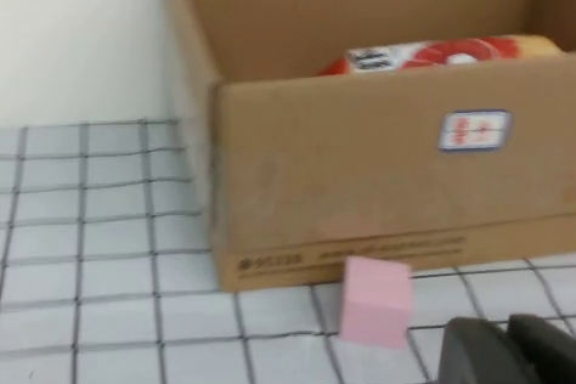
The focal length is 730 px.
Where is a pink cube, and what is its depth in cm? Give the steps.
Location: (374, 300)
Edge pixels: (370, 344), (382, 260)
Apparent size = sqrt((382 - 370)^2 + (344 - 260)^2) = 85 px
Real size: about 4.9 cm
Distance from the camera = focal length * real size / apparent size = 730 * 4.9 / 85 = 42.1 cm
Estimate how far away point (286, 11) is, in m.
0.560
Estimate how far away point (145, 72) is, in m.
0.591
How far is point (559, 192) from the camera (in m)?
0.445
